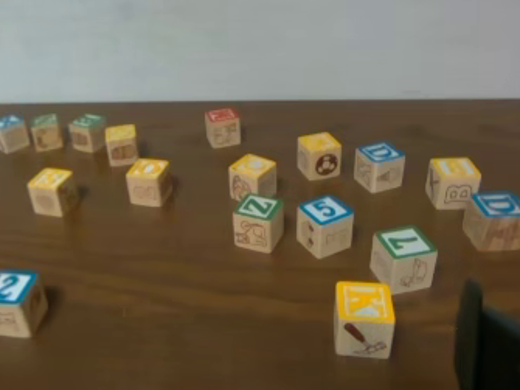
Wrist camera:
the on-screen vertical direction for getting the yellow block located at (364,303) to the cube located at (323,213) is up
Centring the yellow block located at (364,303) horizontally in the photo means moving it to the left.
